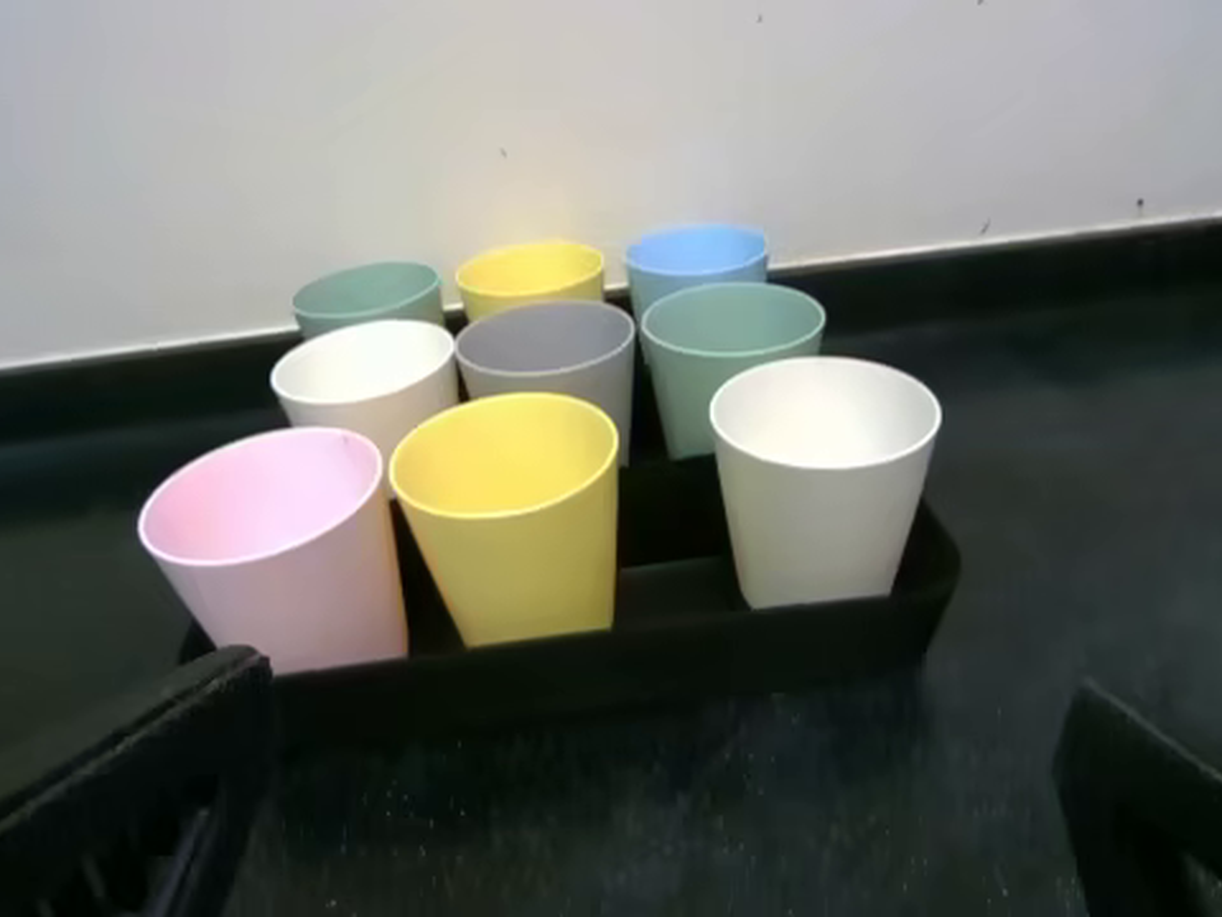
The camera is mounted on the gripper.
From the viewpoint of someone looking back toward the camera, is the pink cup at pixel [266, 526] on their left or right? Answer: right
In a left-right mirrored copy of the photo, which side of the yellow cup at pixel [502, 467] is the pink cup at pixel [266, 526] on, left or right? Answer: right
